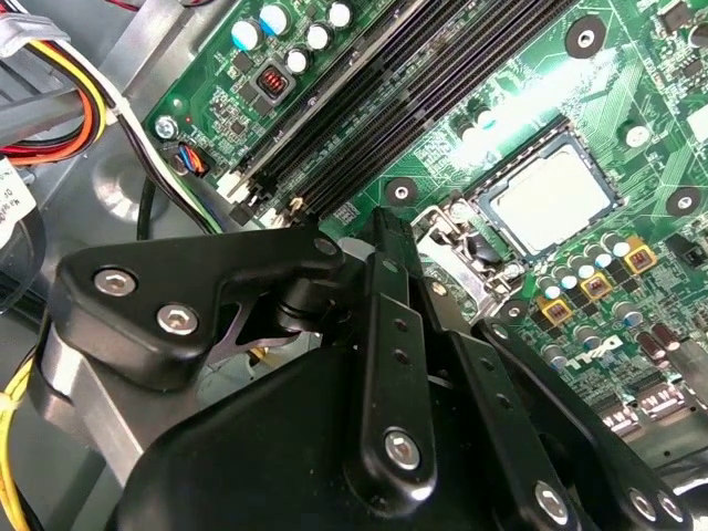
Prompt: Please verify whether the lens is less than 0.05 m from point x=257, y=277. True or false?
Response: false

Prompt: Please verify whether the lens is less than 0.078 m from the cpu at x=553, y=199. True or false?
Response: false

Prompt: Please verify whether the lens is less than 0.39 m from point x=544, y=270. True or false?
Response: true

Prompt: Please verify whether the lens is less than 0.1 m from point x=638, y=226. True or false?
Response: false

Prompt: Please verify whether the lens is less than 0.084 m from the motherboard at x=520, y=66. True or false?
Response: false

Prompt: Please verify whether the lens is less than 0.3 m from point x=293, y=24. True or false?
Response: true

